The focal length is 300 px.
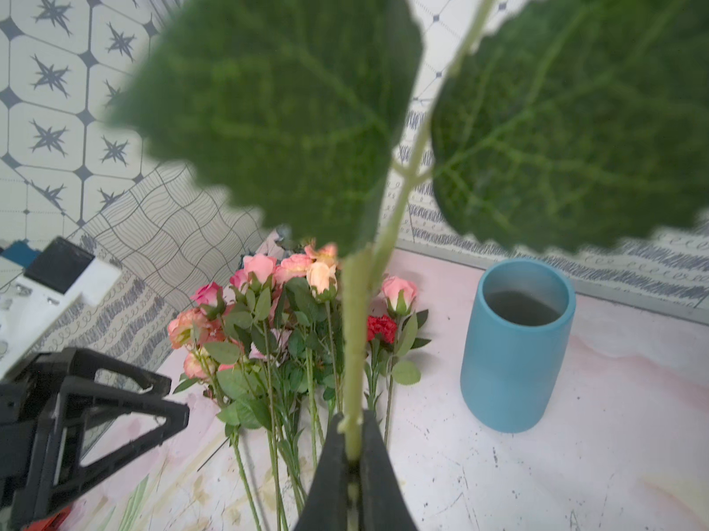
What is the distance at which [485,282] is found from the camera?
262 millimetres

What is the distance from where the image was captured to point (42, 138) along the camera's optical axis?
0.417 m

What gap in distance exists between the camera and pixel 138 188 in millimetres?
532

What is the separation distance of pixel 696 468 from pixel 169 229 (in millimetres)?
823

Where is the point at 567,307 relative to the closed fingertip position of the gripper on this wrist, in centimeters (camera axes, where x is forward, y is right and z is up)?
(13.3, 16.3, 1.9)

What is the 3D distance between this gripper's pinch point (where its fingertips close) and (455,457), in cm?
35.0

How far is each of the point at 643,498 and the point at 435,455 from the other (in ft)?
0.668

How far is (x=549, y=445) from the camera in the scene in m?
0.358

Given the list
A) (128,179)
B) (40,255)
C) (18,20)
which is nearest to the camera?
(40,255)

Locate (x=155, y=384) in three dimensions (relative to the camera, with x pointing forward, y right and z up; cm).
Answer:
(27.6, -18.7, -10.4)

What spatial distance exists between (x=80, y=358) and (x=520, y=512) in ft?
1.488

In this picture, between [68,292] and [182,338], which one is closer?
[68,292]

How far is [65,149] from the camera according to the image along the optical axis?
439mm

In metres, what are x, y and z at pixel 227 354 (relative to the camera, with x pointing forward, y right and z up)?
(0.457, -0.196, -0.128)

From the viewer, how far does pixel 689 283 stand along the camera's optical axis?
1.314ft

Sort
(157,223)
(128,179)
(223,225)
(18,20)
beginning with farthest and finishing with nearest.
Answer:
1. (223,225)
2. (157,223)
3. (128,179)
4. (18,20)

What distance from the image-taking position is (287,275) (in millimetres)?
473

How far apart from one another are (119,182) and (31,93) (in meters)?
0.144

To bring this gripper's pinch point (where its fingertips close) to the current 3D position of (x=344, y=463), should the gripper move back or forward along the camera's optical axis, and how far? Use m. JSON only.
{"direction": "back", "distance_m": 0.022}

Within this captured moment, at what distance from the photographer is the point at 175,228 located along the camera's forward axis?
1.980ft

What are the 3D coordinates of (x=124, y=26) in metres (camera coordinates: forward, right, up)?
(0.466, -0.375, 0.362)

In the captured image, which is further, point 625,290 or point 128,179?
point 128,179

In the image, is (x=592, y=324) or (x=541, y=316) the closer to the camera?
(x=541, y=316)

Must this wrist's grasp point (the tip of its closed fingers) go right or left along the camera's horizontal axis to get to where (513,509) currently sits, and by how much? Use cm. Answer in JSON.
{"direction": "right", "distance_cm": 17.5}

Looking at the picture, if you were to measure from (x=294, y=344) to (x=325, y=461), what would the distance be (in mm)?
391

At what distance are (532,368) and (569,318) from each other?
5.8cm

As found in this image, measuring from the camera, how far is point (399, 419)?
41.7 centimetres
